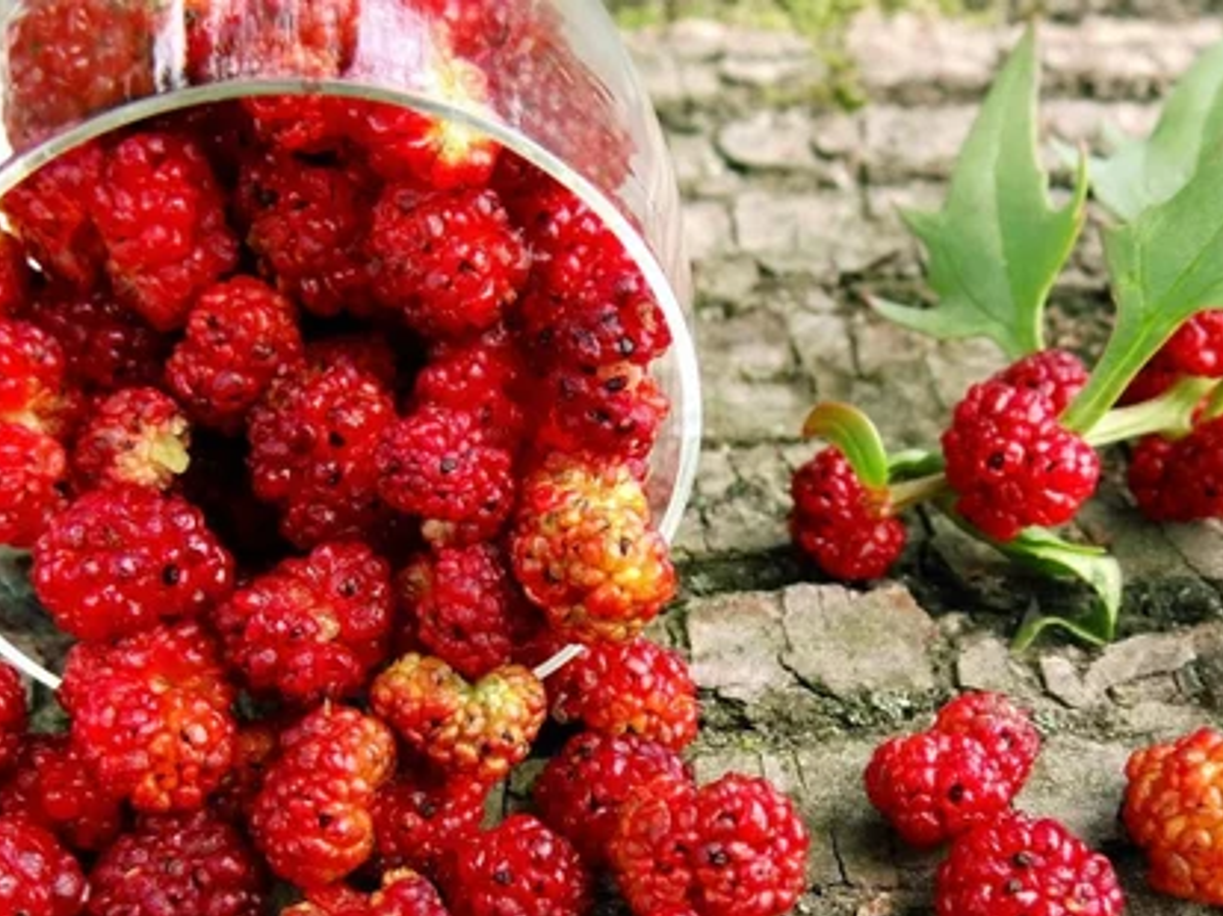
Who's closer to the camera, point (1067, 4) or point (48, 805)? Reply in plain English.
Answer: Going with point (48, 805).
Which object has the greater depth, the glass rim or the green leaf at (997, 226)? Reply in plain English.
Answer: Farther: the green leaf
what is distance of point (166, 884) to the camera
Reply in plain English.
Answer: 0.198 m from the camera.
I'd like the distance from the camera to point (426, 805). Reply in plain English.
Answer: I'd estimate 0.201 m.
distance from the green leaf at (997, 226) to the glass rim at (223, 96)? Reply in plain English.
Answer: The distance is about 0.081 m.
